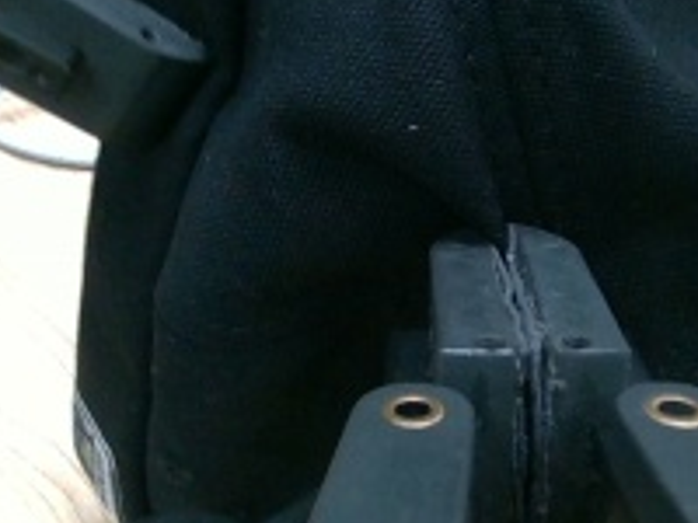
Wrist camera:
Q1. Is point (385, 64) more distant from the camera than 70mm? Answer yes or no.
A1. yes

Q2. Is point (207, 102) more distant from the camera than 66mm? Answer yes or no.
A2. yes

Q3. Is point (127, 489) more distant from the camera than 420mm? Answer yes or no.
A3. no

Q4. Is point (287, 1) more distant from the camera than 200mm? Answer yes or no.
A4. no

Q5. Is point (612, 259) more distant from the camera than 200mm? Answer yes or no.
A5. no

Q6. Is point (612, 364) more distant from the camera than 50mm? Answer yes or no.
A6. yes

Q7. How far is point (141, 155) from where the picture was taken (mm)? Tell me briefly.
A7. Point (141, 155) is at a depth of 126mm.

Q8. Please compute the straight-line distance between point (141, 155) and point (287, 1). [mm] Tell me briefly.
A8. The distance from point (141, 155) to point (287, 1) is 41mm.

